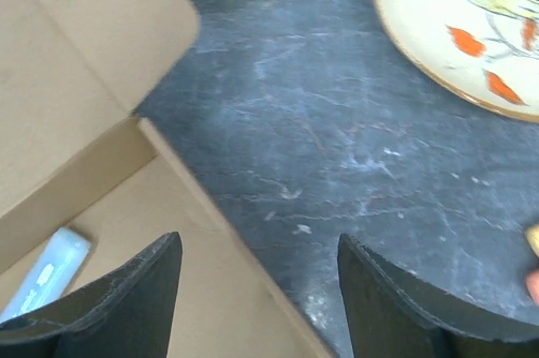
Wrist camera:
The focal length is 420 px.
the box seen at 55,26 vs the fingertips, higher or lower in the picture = higher
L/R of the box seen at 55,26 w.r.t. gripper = left
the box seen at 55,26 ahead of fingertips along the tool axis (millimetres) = 99
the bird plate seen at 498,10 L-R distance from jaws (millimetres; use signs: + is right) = 159
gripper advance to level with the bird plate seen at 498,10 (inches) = 7
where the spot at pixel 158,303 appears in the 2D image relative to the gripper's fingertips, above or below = below
